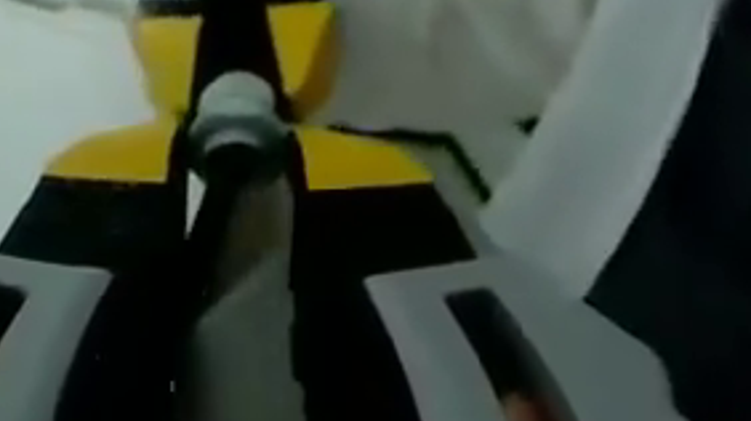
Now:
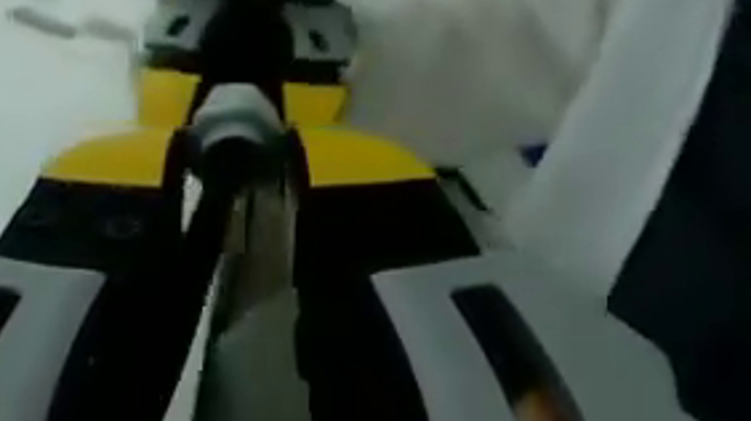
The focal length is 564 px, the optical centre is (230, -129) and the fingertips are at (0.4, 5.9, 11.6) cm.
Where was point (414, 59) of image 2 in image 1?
[404, 32]
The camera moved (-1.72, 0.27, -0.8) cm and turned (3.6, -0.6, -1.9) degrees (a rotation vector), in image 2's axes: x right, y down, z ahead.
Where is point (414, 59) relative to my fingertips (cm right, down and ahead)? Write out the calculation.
Same point in image 1: (404, 32)
Lens distortion: too large to triangulate
Depth by eye ≈ 34.7 cm
Right of the camera ≈ 12.2 cm
Down from the camera ≈ 12.5 cm
Offset = (right, down, depth) - fingertips = (12.2, 12.5, 34.7) - (0.4, 5.9, 11.6) = (11.8, 6.6, 23.1) cm
Between the fingers? no
